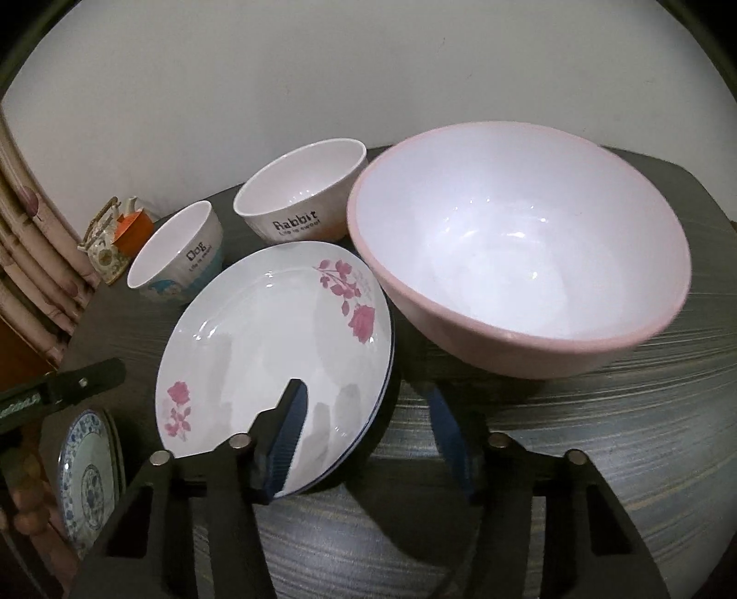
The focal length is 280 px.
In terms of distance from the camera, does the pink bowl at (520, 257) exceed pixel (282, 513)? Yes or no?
yes
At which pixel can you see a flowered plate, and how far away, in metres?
(276, 341), 0.186 m
